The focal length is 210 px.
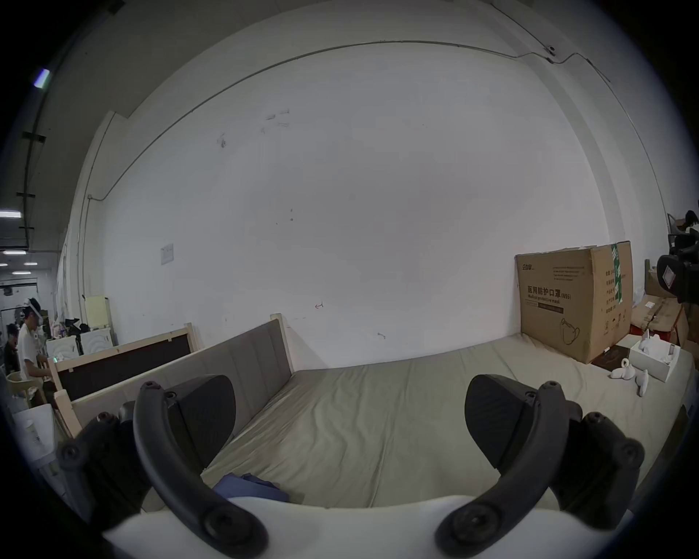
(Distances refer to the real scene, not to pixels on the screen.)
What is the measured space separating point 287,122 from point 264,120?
0.237 m

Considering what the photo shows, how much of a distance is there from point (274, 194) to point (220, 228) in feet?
1.605

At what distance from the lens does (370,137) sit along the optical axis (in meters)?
1.127

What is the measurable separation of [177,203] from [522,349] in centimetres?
274.4

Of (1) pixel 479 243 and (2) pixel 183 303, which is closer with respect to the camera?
(1) pixel 479 243

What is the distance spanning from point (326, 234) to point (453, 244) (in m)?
0.743

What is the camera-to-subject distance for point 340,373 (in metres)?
1.103

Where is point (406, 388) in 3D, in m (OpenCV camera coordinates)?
(0.252, 0.475, 0.814)

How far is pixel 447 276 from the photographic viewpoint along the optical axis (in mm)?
1103

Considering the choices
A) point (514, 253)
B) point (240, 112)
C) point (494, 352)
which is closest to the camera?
point (494, 352)

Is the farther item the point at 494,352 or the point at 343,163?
the point at 343,163

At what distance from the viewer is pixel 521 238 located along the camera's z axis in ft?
3.342

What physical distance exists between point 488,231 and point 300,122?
4.829 feet

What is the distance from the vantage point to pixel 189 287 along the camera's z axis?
1345 mm

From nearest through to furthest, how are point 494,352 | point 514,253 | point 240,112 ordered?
point 494,352 < point 514,253 < point 240,112

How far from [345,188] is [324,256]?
42.7 cm

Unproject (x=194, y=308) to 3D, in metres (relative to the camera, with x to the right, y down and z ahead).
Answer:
(-1.233, 0.220, 1.343)

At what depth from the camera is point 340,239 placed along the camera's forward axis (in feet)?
3.861

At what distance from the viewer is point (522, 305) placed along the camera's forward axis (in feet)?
3.318

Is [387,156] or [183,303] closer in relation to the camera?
[387,156]

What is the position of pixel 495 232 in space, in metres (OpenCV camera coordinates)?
(0.892, -0.293, 1.048)

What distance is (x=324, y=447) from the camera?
520 millimetres

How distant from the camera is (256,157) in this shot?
1239mm
